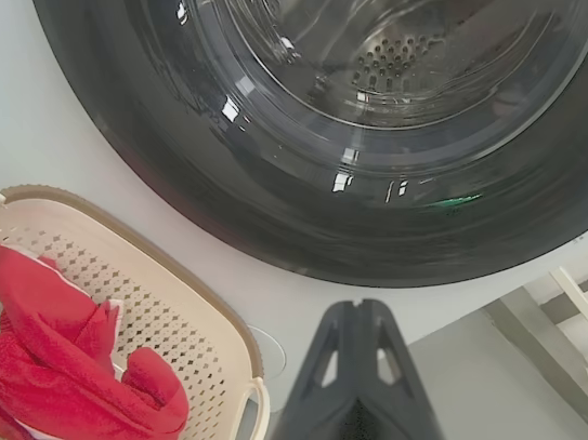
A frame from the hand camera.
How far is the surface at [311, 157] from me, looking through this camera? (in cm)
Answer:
47.6 cm
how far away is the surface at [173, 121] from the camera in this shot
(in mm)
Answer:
437 mm
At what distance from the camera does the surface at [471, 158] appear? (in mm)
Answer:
435 mm
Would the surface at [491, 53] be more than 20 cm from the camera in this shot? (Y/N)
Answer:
Y
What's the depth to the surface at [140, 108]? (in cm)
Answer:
43.2 cm
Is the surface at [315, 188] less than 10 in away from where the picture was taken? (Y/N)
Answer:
N
